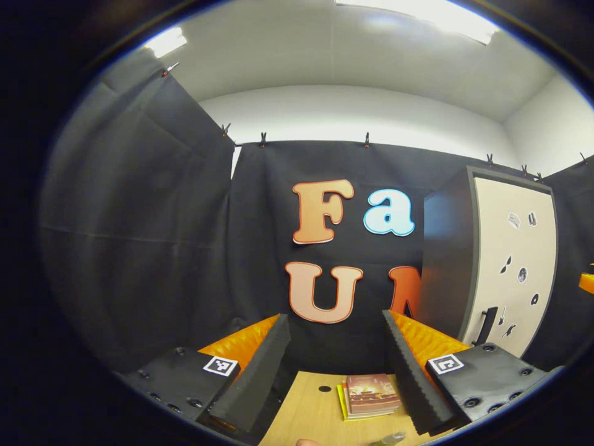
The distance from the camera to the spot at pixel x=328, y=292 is 80.4 cm.
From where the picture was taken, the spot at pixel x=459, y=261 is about 36.0 cm away.
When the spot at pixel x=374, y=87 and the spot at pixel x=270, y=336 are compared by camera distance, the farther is the spot at pixel x=374, y=87.
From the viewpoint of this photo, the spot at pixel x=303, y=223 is 90.2 cm away.
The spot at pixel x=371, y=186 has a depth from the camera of 90.8 cm.
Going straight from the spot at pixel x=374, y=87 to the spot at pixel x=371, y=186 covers 157.7 cm.
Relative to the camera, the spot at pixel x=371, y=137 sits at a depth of 101.1 cm.
